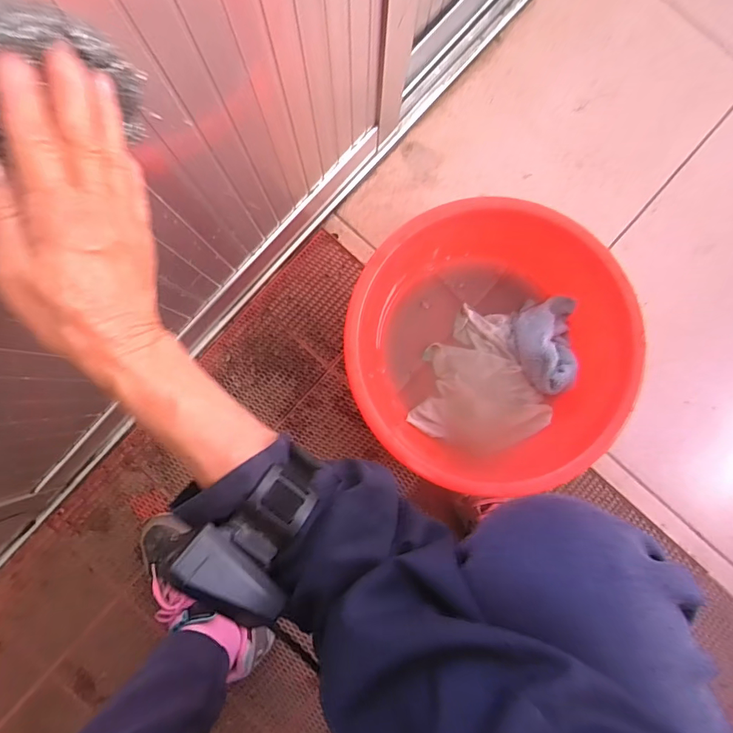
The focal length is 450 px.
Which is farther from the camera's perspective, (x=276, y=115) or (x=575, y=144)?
(x=575, y=144)

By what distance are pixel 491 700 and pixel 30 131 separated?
0.327 meters

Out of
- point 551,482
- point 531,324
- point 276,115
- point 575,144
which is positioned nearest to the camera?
point 276,115

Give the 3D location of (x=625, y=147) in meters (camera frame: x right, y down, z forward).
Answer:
(0.401, -0.340, 0.700)

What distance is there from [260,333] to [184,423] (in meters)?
0.426

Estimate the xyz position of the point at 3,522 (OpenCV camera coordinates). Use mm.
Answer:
(-487, 210, 606)

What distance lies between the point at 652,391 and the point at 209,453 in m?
0.809

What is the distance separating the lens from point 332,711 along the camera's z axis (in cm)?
22.9

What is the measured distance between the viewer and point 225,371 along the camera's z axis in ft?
2.197

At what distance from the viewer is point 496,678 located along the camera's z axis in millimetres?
193

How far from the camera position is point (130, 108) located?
0.268 meters

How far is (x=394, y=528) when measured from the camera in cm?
28.6

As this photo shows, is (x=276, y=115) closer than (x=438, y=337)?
Yes

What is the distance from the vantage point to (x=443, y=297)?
66.1 cm

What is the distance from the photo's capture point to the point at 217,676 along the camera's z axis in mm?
475

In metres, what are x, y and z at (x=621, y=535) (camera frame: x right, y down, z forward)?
(0.133, 0.088, 0.236)

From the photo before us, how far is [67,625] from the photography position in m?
0.643

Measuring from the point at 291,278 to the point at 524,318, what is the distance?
1.129 ft

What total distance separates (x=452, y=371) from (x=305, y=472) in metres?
0.403

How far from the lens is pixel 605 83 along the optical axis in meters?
0.704

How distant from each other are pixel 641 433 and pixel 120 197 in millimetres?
867

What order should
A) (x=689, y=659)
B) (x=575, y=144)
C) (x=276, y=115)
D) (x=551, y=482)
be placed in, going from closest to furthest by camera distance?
1. (x=689, y=659)
2. (x=276, y=115)
3. (x=551, y=482)
4. (x=575, y=144)
